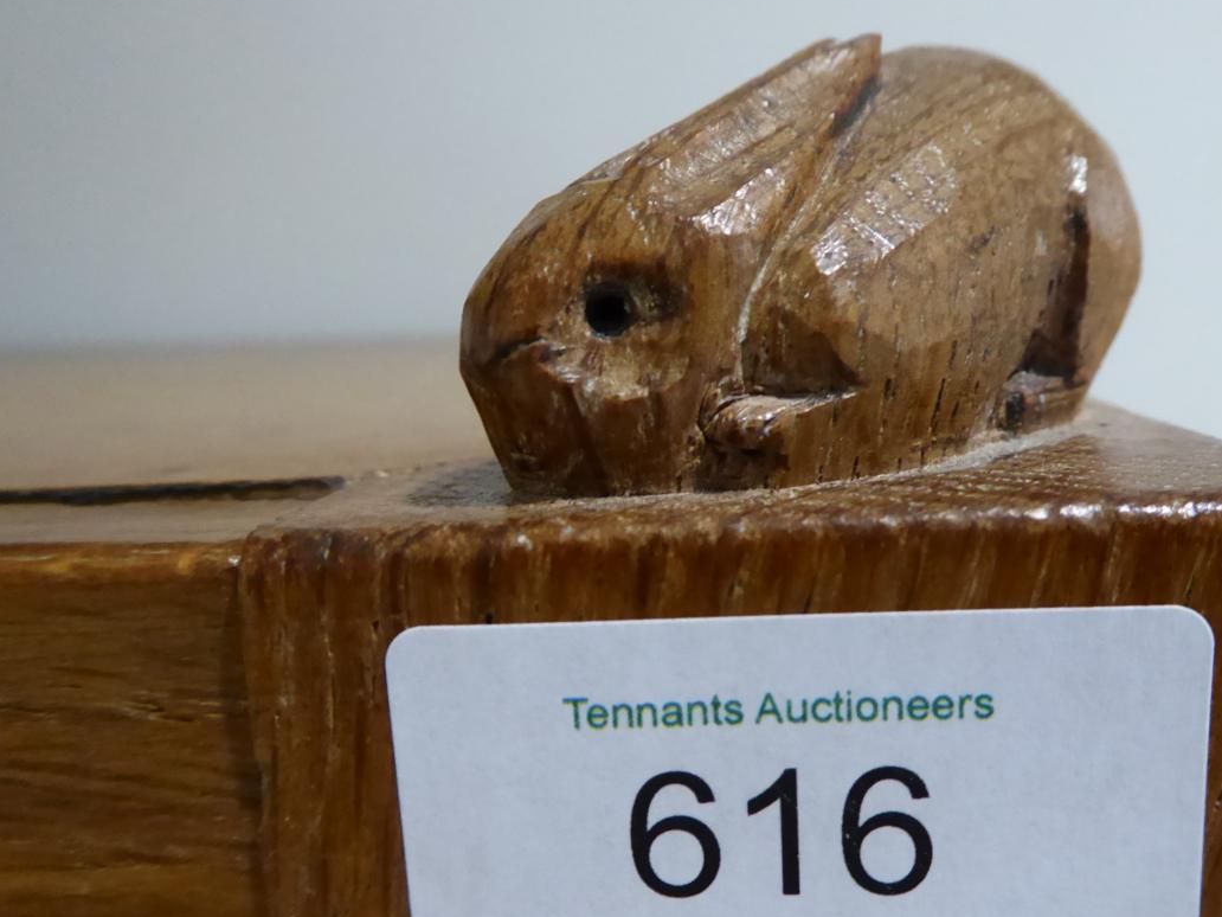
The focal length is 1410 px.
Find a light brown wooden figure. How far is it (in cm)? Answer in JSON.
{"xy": [806, 282], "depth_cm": 7.4}
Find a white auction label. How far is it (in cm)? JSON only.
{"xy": [805, 816], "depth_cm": 7.3}
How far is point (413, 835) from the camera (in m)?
0.073
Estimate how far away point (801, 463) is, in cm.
7.5
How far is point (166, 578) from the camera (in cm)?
7.2
